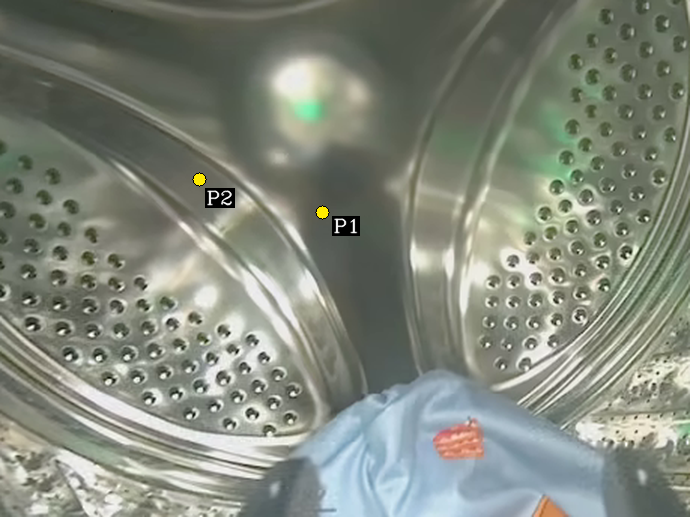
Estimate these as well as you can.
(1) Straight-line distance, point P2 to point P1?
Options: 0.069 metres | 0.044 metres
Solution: 0.069 metres
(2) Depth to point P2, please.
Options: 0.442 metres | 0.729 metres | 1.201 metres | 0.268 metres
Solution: 0.442 metres
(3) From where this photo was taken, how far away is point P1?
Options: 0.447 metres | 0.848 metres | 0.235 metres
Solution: 0.447 metres
